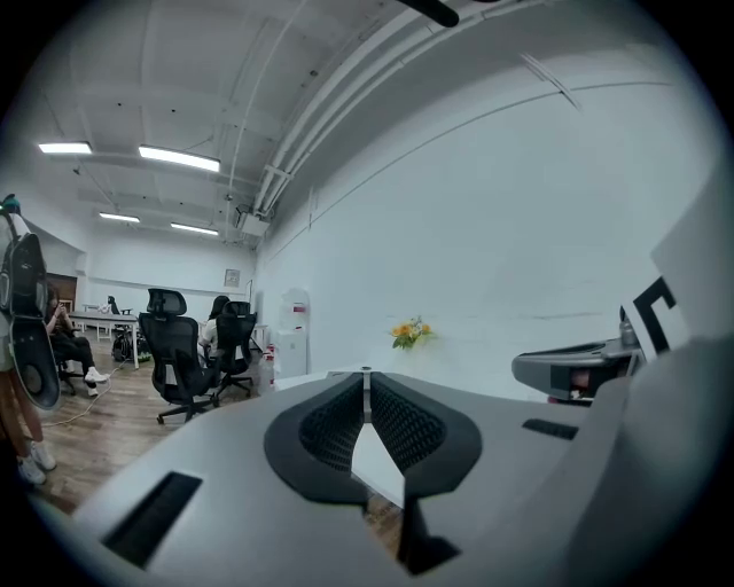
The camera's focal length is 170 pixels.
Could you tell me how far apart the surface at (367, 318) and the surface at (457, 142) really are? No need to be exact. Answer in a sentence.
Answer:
I'd say 121 cm.
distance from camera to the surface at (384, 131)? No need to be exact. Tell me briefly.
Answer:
118 cm.
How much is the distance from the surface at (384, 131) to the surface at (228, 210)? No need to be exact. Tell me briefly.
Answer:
Approximately 344 cm.
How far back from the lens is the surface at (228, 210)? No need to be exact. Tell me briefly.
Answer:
284 cm from the camera.
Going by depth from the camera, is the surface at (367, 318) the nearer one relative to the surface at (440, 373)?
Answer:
No
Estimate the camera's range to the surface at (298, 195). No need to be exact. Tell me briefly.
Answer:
252 cm.
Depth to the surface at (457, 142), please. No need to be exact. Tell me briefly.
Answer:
Roughly 73 cm.
